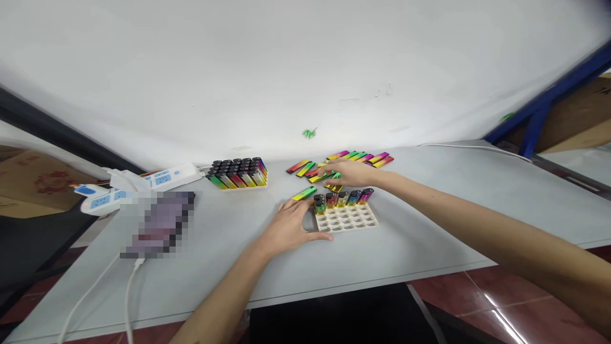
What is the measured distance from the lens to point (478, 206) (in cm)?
20.7

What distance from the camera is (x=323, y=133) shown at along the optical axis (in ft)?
1.380

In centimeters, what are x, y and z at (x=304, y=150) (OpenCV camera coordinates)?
(-1.2, -8.7, 45.4)

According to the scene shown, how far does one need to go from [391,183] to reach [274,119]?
33.0 cm

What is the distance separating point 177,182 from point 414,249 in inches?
22.22

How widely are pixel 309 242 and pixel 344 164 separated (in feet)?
0.666

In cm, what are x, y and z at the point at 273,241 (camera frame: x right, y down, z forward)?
(-5.7, 14.7, 24.7)

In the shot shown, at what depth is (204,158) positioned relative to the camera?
0.448 m

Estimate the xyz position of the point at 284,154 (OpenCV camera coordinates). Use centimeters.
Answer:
(-7.1, -6.9, 44.8)

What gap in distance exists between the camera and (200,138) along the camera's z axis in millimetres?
419

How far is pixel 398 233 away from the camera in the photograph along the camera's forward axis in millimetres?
287

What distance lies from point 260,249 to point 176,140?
444mm

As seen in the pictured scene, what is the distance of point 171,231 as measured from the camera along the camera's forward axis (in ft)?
1.113

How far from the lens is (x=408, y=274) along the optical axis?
258 millimetres

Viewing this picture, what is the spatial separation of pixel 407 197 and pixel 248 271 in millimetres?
284

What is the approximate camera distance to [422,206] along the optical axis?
0.236 meters

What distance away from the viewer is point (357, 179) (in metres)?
0.293

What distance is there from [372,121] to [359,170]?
0.711 ft
